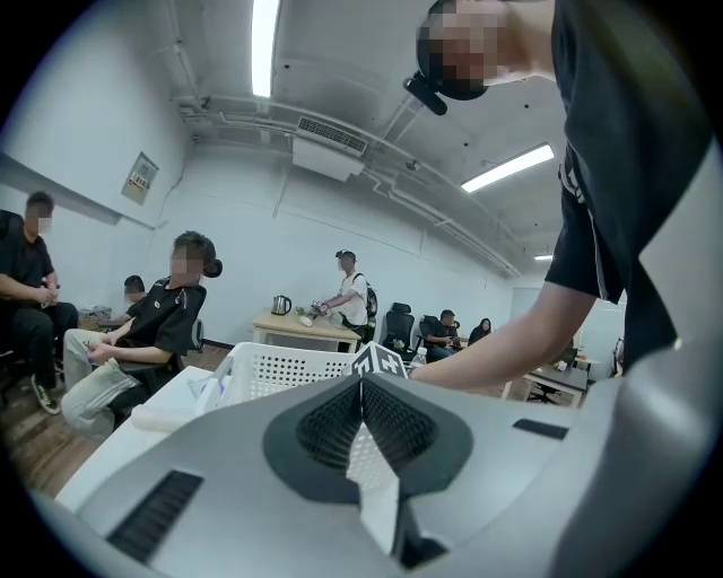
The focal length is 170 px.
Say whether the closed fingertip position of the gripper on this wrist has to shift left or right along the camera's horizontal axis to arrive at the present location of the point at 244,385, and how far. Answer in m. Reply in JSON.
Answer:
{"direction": "left", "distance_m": 0.277}

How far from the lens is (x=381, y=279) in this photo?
116.56 inches

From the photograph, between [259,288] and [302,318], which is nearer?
[302,318]

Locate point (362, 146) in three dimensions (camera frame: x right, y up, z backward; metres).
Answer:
(0.019, 1.822, -1.790)

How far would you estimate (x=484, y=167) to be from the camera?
6.753 ft

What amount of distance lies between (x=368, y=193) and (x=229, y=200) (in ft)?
7.56

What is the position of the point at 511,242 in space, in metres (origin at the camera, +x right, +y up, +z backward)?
(4.267, 1.338, -3.813)

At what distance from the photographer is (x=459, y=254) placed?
3.68m

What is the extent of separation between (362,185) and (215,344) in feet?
11.68

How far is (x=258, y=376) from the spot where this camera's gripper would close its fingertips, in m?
0.38

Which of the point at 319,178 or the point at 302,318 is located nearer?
the point at 302,318

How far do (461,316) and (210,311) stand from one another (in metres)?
4.99

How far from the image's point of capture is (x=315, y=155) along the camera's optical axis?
1944 mm

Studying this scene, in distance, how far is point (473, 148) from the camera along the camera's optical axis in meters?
1.91

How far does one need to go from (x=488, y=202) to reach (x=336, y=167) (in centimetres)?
330.1

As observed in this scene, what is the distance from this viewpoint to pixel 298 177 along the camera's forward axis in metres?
2.40

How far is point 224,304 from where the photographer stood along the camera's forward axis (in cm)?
209.9

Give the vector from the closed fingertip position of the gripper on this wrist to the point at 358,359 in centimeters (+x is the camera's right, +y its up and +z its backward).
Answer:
(-1.1, -5.6, -14.2)

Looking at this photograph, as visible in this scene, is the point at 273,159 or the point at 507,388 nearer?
the point at 507,388

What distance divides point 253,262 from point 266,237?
1.352 ft

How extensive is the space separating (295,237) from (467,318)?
423.6cm

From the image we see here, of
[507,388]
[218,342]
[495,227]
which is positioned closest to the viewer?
[507,388]

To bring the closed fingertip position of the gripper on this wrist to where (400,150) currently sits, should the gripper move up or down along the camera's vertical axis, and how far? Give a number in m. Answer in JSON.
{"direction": "up", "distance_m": 1.797}

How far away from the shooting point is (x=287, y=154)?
2163 mm

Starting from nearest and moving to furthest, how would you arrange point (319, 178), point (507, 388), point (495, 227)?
point (507, 388), point (319, 178), point (495, 227)

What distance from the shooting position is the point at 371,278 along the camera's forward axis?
289.5 centimetres

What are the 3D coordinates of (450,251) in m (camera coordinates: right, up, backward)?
(2.034, 0.866, -3.562)
